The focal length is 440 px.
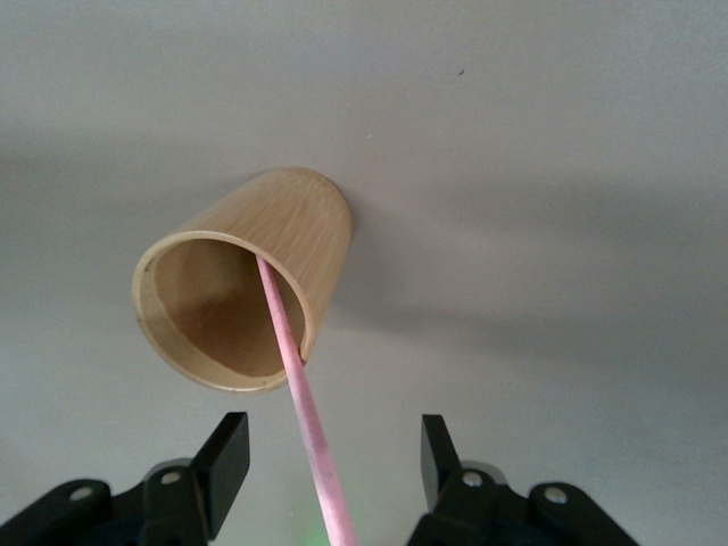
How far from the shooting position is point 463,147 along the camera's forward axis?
27.3 cm

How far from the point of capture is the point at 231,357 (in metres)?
0.223

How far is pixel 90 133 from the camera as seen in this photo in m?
0.291

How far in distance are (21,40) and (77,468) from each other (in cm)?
38.7

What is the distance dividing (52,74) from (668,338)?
0.454 metres

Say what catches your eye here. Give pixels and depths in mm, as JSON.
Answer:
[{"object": "tan wooden cup", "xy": [245, 280], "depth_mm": 266}, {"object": "pink chopstick", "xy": [297, 387], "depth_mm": 183}]

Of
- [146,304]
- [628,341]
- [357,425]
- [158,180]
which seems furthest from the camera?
[357,425]

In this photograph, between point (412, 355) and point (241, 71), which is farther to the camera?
point (412, 355)

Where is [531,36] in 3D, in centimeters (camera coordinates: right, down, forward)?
(9.2, -13.3, 24.4)

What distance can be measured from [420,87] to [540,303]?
0.557 feet

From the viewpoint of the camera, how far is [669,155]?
0.866ft

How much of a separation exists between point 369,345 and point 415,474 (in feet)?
0.481

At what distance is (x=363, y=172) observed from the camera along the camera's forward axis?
0.286 meters

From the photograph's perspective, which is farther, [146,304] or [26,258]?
[26,258]

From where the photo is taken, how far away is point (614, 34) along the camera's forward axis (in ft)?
0.788

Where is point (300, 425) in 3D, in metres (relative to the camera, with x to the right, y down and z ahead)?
(-0.026, 0.059, 0.172)

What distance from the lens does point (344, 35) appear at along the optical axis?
252 mm

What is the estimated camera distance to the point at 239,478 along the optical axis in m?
0.149
